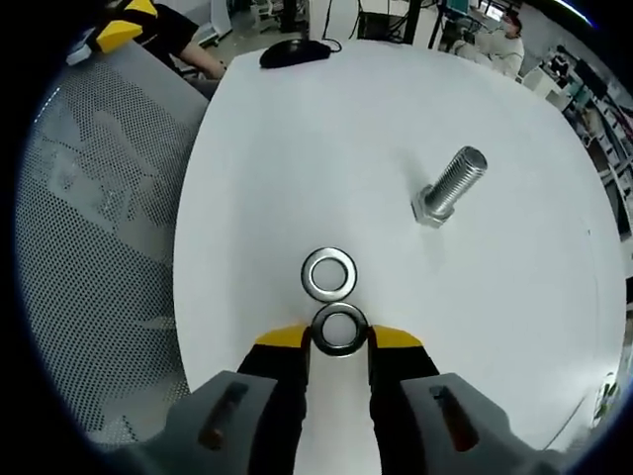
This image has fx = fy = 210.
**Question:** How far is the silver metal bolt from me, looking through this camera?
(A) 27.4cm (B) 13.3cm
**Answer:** (B)

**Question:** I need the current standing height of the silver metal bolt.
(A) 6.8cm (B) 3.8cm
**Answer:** (A)

